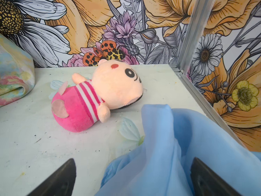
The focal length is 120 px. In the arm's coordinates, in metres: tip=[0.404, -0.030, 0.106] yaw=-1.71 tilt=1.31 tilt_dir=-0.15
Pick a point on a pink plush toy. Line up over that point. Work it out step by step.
Pink plush toy: pixel (95, 99)
Spot straight below the gripper: (129, 194)
Offset right in the image ~ -0.063 m
Offset up in the image ~ 0.116 m
Image right, in the arm's axes = (cos(yaw), sin(yaw)) = (cos(-1.71), sin(-1.71)) = (-0.139, -0.990)
Image up, in the arm's axes = (-sin(yaw), cos(yaw)) = (0.990, -0.139)
Move = offset right * image right + offset up * image up = -0.063 * (-0.139, -0.990) + 0.116 * (0.990, -0.139) = (0.124, 0.046) m
Goal = tip + move = (0.404, -0.030) + (0.124, 0.046) = (0.528, 0.016) m
Distance to move = sqrt(0.124**2 + 0.046**2) = 0.132 m
Lined up already (within 0.02 m)? 0.132 >= 0.02, so no
